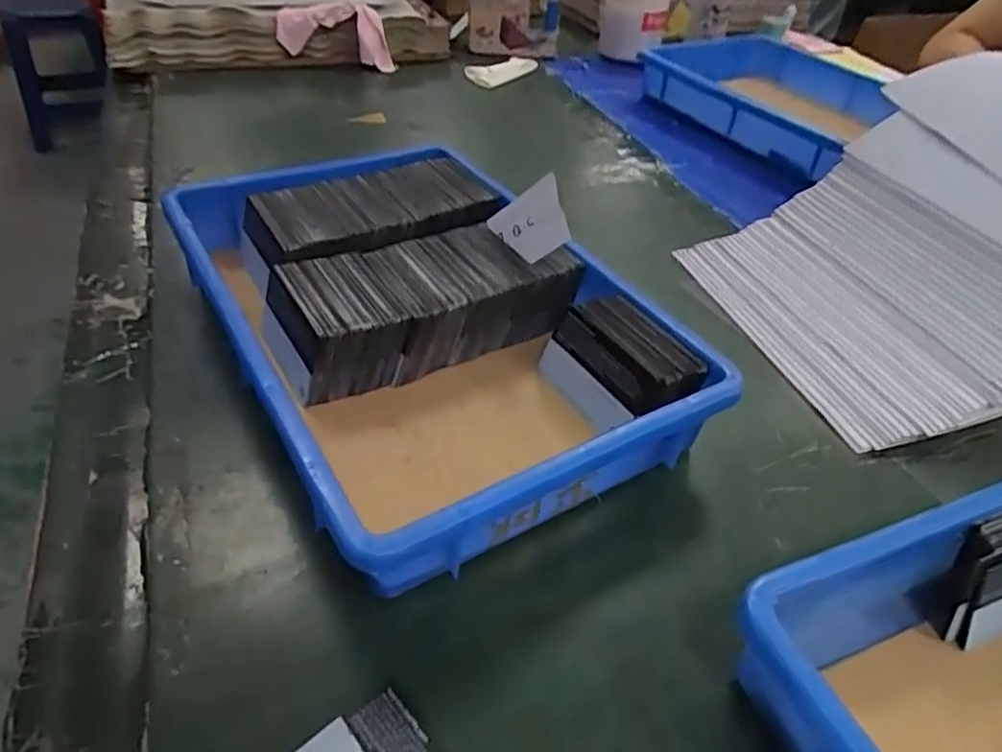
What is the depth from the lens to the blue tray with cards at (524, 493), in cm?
44.4
